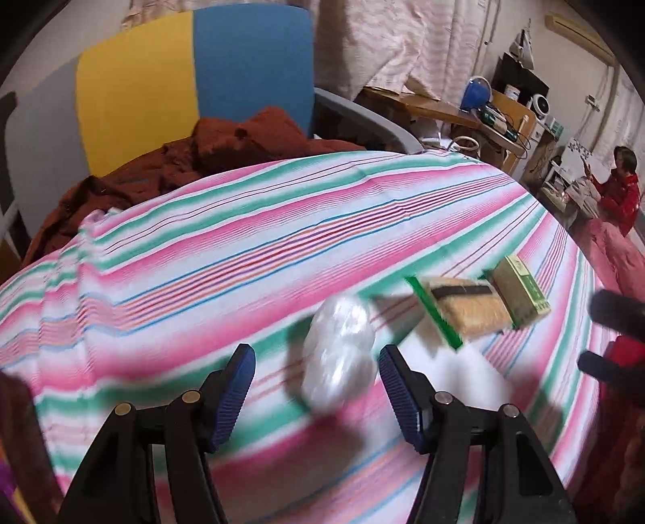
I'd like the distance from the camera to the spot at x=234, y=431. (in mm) 120 mm
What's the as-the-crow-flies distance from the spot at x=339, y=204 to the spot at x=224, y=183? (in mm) 131 mm
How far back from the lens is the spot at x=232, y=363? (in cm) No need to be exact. 10 cm
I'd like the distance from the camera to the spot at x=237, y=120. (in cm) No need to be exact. 59 cm
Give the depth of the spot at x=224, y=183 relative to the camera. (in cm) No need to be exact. 25 cm
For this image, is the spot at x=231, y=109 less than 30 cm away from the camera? no
